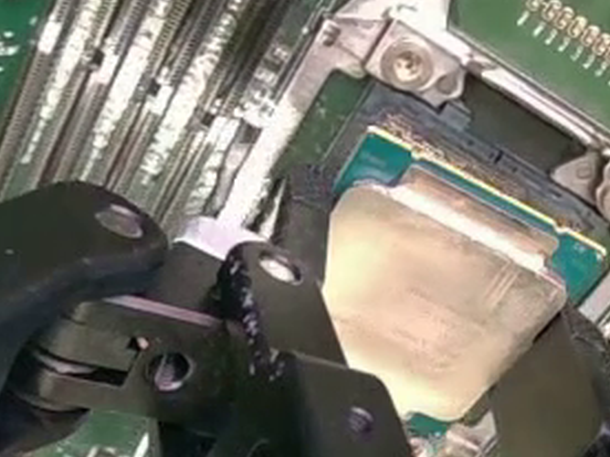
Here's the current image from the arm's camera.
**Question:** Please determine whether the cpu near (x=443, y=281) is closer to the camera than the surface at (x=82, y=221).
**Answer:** no

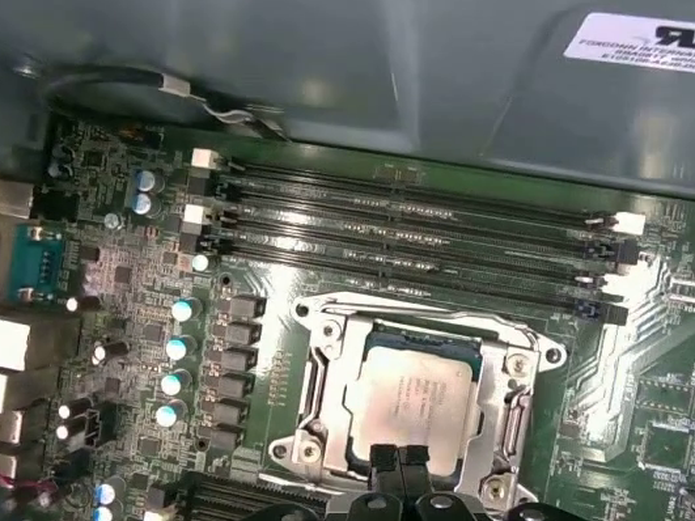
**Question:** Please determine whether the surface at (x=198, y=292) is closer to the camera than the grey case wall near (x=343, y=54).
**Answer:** no

